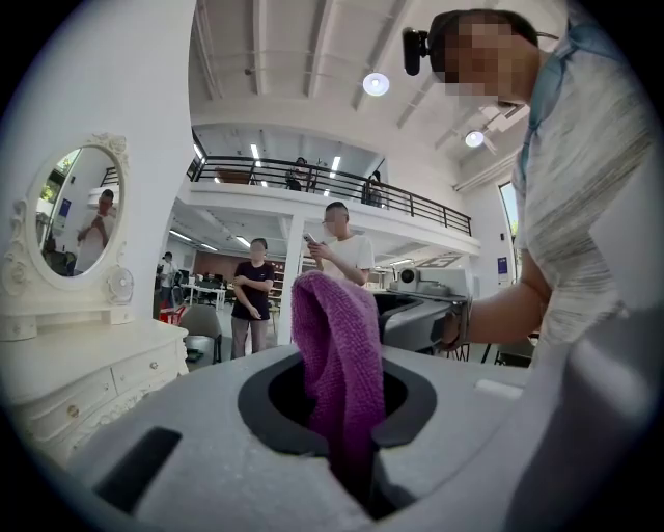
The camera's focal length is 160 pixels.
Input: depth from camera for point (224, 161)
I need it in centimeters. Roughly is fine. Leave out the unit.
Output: 284
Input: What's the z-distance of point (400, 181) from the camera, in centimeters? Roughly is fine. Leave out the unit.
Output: 360
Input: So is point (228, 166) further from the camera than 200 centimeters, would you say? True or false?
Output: True
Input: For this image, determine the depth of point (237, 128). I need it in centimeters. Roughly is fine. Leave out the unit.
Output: 277
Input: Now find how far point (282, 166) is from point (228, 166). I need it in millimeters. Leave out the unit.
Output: 1275
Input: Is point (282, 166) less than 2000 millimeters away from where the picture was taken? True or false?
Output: False
